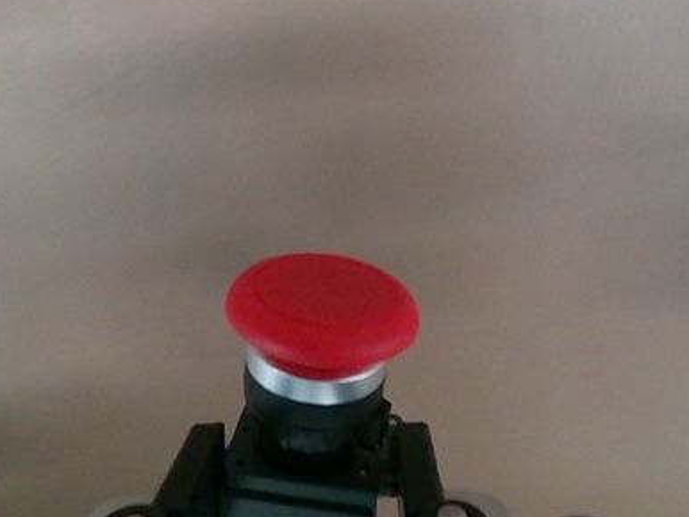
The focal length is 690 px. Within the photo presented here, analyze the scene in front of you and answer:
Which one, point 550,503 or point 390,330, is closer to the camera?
point 390,330

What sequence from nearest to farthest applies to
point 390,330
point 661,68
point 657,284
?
point 390,330
point 661,68
point 657,284

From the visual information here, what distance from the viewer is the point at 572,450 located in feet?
1.064

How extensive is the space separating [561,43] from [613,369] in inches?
5.66

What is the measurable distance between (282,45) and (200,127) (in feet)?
0.173

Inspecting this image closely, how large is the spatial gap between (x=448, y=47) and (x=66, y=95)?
172 millimetres

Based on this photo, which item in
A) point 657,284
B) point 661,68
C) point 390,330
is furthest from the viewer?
point 657,284

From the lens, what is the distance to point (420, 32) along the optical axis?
269 millimetres

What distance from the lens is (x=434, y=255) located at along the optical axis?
0.303 m

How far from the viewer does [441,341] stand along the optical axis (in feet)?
1.039

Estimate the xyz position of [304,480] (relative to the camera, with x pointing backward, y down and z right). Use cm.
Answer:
(-14.2, 4.4, -0.8)

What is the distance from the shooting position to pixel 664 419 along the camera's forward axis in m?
0.310

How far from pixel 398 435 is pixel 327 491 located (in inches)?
0.80

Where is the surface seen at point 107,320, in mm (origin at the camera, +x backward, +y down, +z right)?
(-348, 30, -118)

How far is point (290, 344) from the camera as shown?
5.20 inches

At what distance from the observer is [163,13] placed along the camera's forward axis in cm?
28.6

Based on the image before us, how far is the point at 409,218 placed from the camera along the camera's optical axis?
29.8 cm

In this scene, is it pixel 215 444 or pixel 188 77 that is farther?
pixel 188 77

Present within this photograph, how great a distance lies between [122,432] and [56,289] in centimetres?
8.4

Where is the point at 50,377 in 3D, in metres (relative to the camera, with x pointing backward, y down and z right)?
(-0.368, 0.062, -0.154)

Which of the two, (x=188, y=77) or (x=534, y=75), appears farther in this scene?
(x=188, y=77)

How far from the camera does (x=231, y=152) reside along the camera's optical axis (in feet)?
0.995

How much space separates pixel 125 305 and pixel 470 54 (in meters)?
0.203
